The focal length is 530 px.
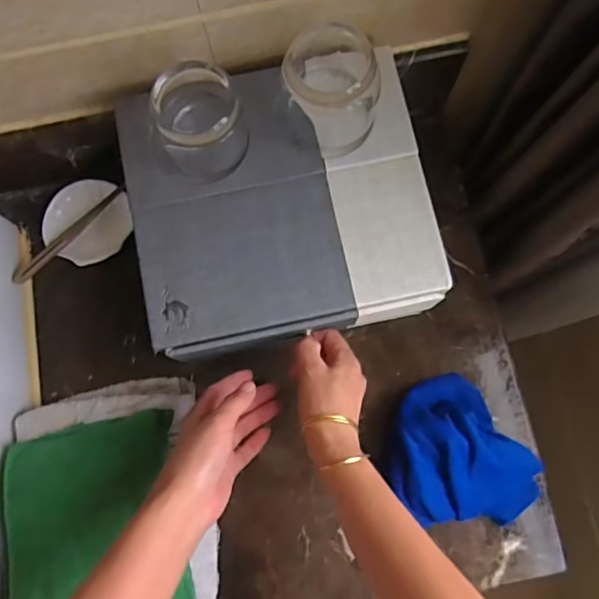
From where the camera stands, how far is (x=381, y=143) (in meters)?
0.462

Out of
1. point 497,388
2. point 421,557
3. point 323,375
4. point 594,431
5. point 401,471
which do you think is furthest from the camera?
point 594,431

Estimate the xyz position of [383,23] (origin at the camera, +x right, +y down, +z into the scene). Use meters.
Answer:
(0.076, -0.249, 0.482)

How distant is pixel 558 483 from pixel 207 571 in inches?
31.14

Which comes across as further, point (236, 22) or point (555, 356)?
point (555, 356)

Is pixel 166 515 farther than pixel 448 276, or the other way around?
pixel 448 276

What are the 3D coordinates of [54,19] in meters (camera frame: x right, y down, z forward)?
(-0.184, -0.210, 0.399)

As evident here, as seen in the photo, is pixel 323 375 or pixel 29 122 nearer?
pixel 323 375

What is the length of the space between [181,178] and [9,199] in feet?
0.928

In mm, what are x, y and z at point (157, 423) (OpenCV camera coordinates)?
(-129, 112, 484)

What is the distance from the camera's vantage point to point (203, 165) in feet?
1.513

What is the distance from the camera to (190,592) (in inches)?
17.44

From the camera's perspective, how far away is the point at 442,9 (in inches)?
19.22

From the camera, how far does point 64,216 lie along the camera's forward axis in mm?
593

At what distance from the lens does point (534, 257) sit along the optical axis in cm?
65.4

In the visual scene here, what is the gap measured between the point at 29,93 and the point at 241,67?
192 mm

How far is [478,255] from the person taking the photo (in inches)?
23.23

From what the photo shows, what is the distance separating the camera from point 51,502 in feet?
1.492

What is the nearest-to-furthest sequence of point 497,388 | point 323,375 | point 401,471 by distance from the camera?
point 323,375 < point 401,471 < point 497,388

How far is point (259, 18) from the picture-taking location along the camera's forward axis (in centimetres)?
43.9

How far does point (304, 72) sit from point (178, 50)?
4.31 inches

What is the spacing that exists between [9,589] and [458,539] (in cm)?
41.3

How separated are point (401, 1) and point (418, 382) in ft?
1.184
